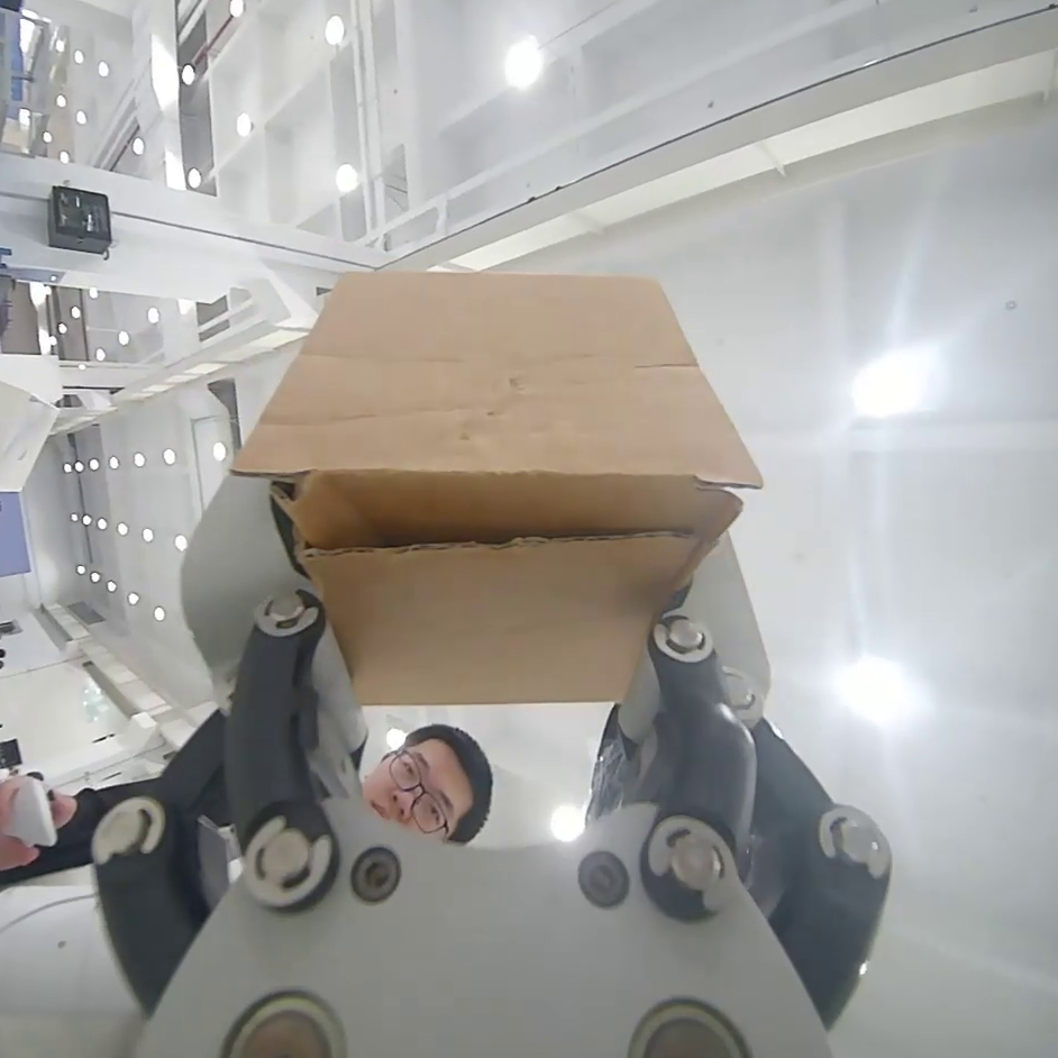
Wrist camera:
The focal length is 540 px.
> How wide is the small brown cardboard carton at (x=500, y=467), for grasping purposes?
Around 7.7 centimetres
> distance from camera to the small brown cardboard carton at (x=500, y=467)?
Around 8.4 centimetres
